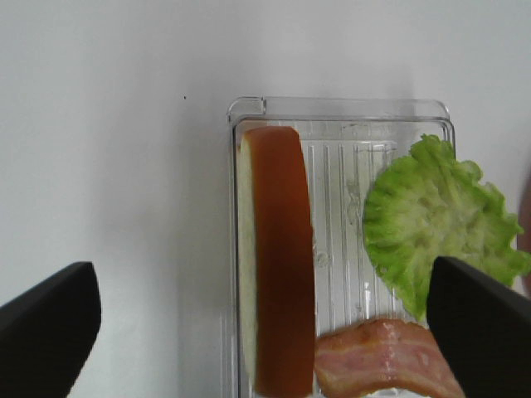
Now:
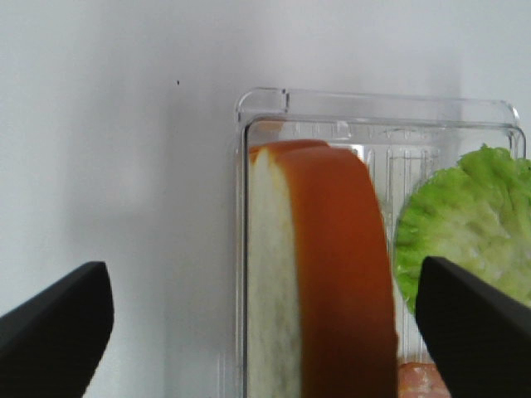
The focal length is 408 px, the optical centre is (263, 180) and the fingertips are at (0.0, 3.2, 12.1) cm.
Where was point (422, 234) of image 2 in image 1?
[385, 211]
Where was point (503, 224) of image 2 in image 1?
[440, 195]
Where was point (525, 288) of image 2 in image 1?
[460, 244]
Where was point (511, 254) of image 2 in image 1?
[449, 219]
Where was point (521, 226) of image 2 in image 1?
[452, 195]
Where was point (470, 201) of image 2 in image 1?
[420, 181]
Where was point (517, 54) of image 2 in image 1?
[455, 62]
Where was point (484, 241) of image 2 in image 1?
[430, 212]
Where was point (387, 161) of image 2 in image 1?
[354, 153]
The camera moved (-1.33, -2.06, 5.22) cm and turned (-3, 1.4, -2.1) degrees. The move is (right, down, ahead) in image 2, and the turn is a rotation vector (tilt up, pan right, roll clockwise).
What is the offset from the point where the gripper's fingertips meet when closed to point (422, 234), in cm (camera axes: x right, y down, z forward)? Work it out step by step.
Same point in image 1: (385, 211)
Lens distortion: small
With the camera's turn undone = (385, 211) rotated by (3, -1.4, 2.1) degrees = (373, 194)
Shift in x = 373 - 422 = -49 px
Pixels from centre = 373 - 263 = 110 px
Depth = (focal length * move right - pixels from centre * move ahead) / shift = (408 * (-1.33) - 110 * 5.22) / (-49) = (-542.64 - 574.2) / (-49) = -1116.84 / (-49) = 22.8 cm
Right of the camera = (x - centre x) * depth / focal length = (422 - 263) * 22.8 / 408 = 8.9 cm
Down from the camera = (y - centre y) * depth / focal length = (234 - 180) * 22.8 / 408 = 3.0 cm
From the fingertips = (right, down, depth) - fingertips = (8.9, 3.0, 22.8) - (0.0, 3.2, 12.1) = (8.9, -0.2, 10.7) cm
Is that point where the fingertips would close? no
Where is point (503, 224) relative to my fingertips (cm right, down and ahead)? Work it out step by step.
Same point in image 1: (440, 195)
Lens distortion: small
With the camera's turn undone = (440, 195) rotated by (3, -1.4, 2.1) degrees = (428, 180)
Shift in x = 428 - 503 = -75 px
Pixels from centre = 428 - 263 = 165 px
Depth = (focal length * move right - pixels from centre * move ahead) / shift = (408 * (-1.33) - 165 * 5.22) / (-75) = (-542.64 - 861.3) / (-75) = -1403.94 / (-75) = 18.7 cm
Right of the camera ≈ 10.8 cm
Down from the camera ≈ 2.0 cm
From the fingertips = (right, down, depth) - fingertips = (10.8, 2.0, 18.7) - (0.0, 3.2, 12.1) = (10.8, -1.2, 6.6) cm
Is that point where the fingertips would close? no
